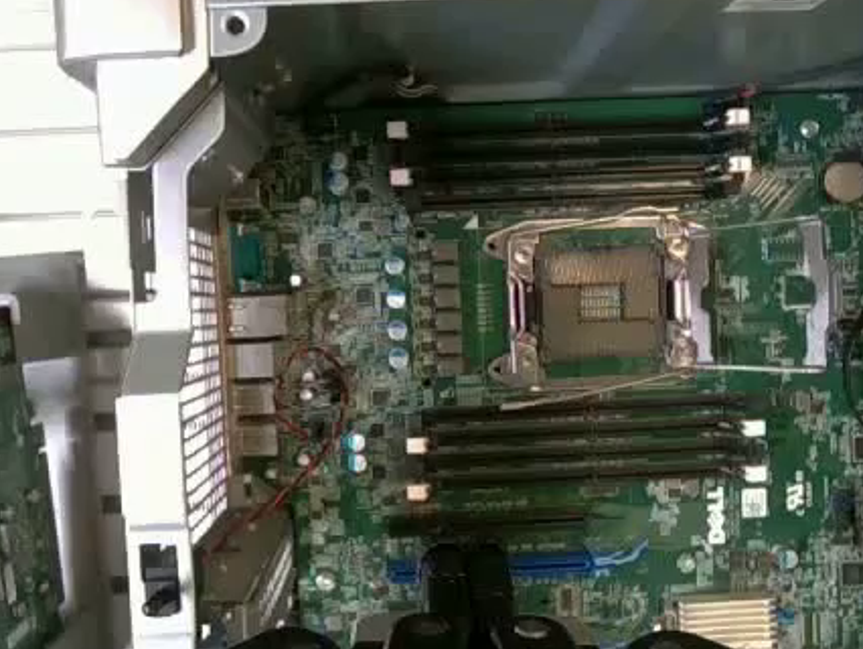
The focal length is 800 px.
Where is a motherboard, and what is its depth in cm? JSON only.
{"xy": [547, 329], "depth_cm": 35.9}
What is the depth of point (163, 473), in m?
0.21
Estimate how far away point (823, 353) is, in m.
0.30
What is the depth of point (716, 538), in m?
0.36
